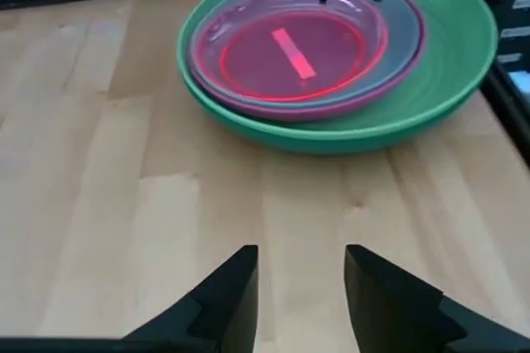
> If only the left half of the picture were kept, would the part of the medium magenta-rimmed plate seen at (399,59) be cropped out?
yes
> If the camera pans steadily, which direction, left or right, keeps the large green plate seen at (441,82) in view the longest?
right
